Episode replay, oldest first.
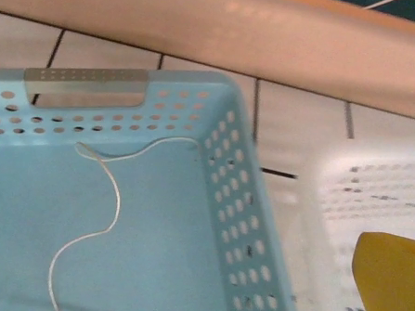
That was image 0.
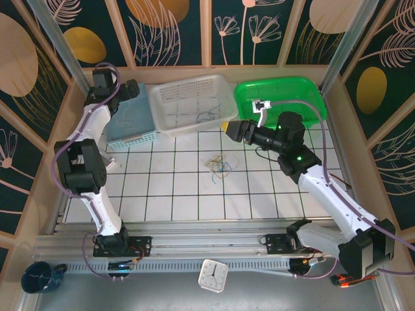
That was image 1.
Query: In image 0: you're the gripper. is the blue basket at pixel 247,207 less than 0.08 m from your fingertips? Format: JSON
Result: {"result": false}
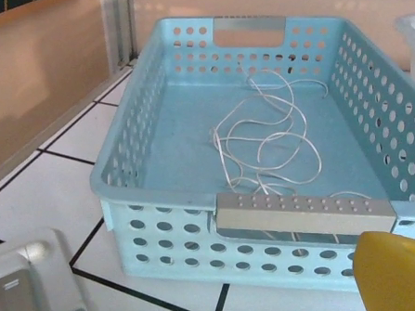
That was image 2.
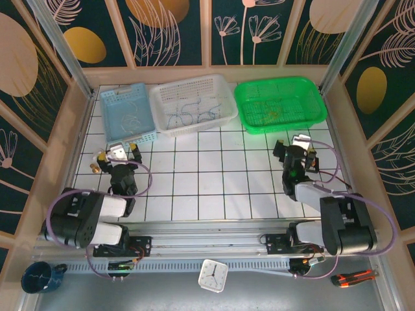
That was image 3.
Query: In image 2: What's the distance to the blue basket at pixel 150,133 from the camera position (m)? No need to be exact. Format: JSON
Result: {"result_m": 0.33}
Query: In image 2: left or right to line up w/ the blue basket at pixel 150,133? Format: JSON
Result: {"result": "left"}
